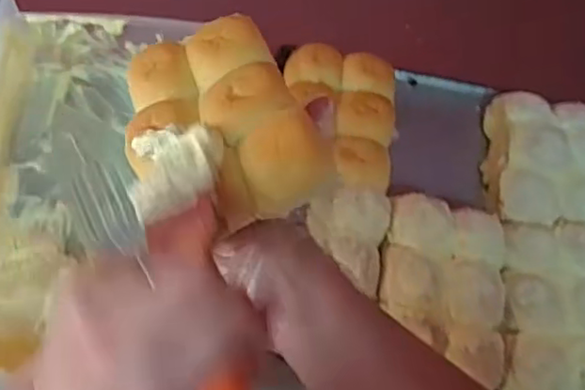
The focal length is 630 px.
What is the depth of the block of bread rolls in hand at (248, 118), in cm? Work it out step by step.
Edge pixels: (157, 42), (274, 218)
Real size ≈ 13.5 cm
Size in the image = √((274 − 157)² + (218 − 42)²) = 211 px
Depth = focal length × real size / size in the image = 630 × 13.5 / 211 = 40.3 cm
